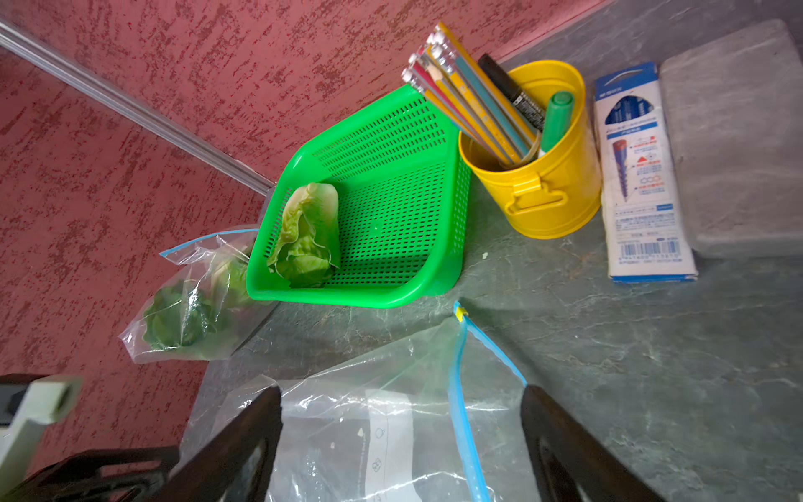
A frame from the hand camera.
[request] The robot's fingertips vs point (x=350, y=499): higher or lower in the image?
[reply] higher
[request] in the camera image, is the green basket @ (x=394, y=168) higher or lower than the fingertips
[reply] higher
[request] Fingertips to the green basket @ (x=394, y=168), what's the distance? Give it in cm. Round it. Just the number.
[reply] 41
